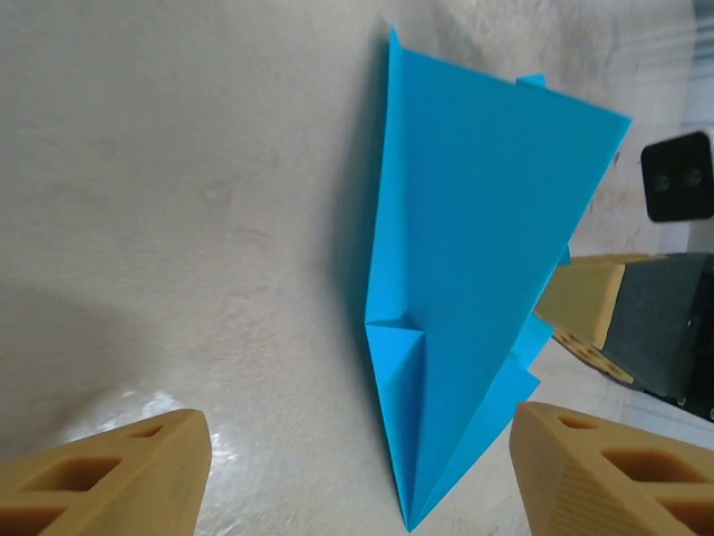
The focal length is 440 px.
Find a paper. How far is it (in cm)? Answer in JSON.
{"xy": [494, 164], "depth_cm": 14.2}
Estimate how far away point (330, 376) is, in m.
0.15
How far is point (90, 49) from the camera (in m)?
0.09
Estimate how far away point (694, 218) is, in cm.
20.6
